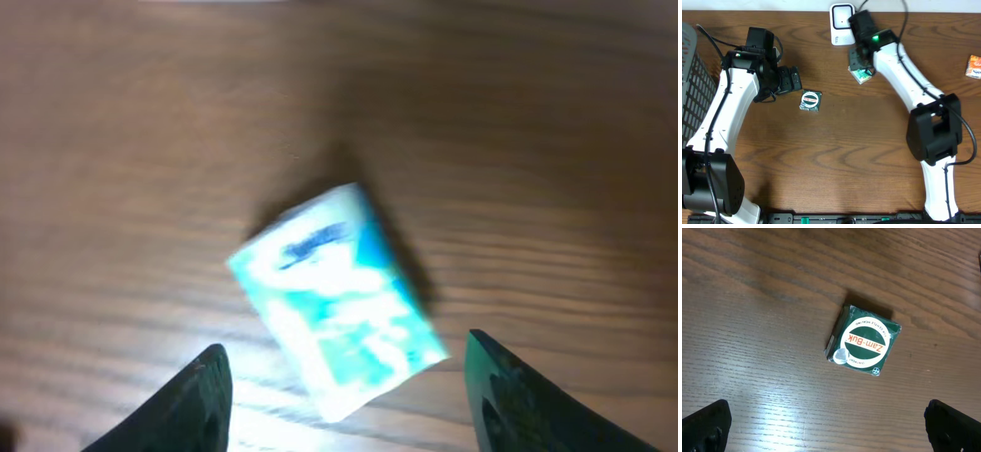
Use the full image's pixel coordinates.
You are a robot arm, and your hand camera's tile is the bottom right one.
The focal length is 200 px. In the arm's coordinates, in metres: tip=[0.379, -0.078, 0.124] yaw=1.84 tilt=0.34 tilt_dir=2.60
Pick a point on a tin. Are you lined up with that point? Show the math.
Tin: at (862, 341)
Spot straight below the gripper: (794, 344)
Offset right in the picture ≈ 0.068 m
Offset up in the picture ≈ 0.007 m
Picture right, in the arm's axes = (cos(yaw), sin(yaw)) = (cos(1.84), sin(1.84)) = (-0.266, 0.964)
Picture up, in the arm's axes = (-sin(yaw), cos(yaw)) = (-0.964, -0.266)
Move = offset right × picture right + offset up × picture up = 0.068 × (-0.266, 0.964) + 0.007 × (-0.964, -0.266) = (-0.025, 0.064) m
New position = tip + move = (0.379, -0.078) + (-0.025, 0.064) = (0.354, -0.014) m
Distance to move = √((-0.025)² + 0.064²) = 0.069 m
Lined up (within 0.02 m)? 0.069 ≥ 0.02, so no
